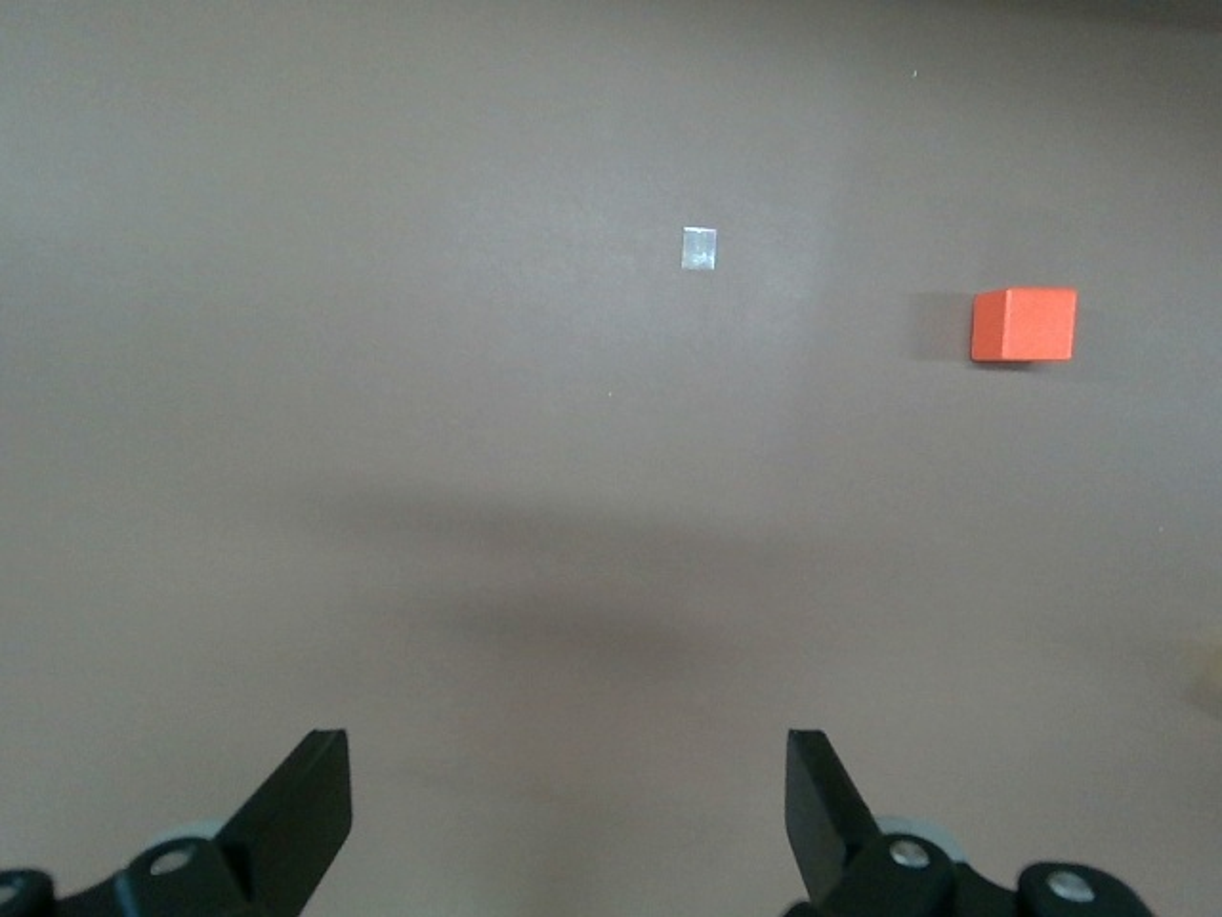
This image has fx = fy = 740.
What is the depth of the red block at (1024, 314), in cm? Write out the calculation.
Physical size ≈ 5.0 cm
Endpoints: (1024, 287), (1024, 360)
Size in the image = 360 - 287 = 73 px
Distance = focal length · physical size / size in the image = 740 · 5.0 / 73 = 50.7 cm
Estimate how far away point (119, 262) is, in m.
0.55
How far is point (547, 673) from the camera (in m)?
0.59
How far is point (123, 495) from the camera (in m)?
0.57
